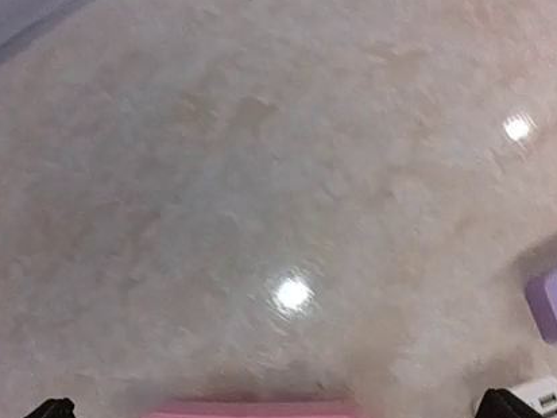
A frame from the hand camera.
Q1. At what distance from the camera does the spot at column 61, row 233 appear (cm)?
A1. about 33.0 cm

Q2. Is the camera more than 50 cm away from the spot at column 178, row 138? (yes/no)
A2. no

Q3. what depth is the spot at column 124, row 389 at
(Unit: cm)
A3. about 29.6 cm

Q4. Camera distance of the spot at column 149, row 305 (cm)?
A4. about 31.0 cm

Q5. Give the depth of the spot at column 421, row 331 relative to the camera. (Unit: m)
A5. about 0.289 m

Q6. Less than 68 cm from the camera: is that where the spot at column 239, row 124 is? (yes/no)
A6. yes

